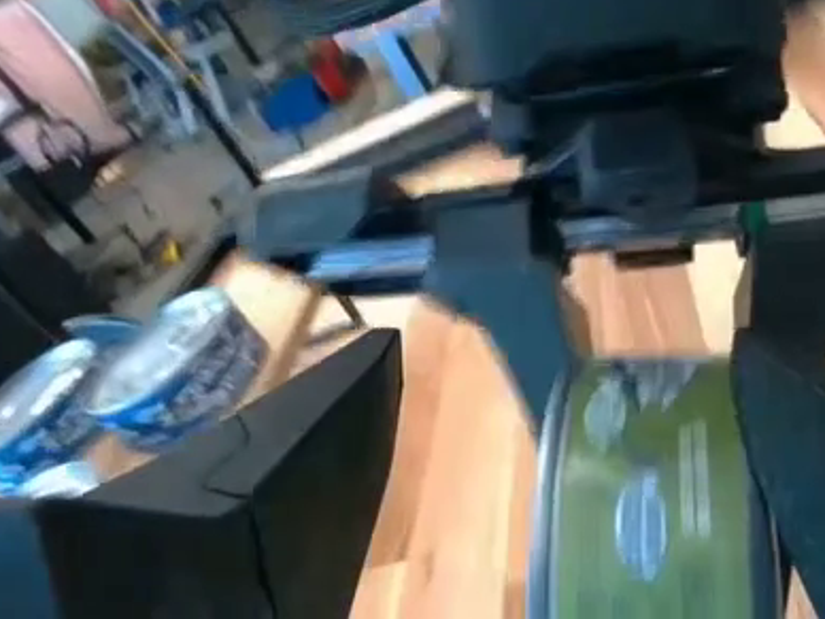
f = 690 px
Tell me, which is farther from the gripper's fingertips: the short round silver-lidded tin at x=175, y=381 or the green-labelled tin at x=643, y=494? The short round silver-lidded tin.
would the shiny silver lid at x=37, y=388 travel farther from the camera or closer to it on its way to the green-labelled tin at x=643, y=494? Closer.
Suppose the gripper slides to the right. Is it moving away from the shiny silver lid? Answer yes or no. Yes.
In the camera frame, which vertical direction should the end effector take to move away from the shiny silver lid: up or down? Up.
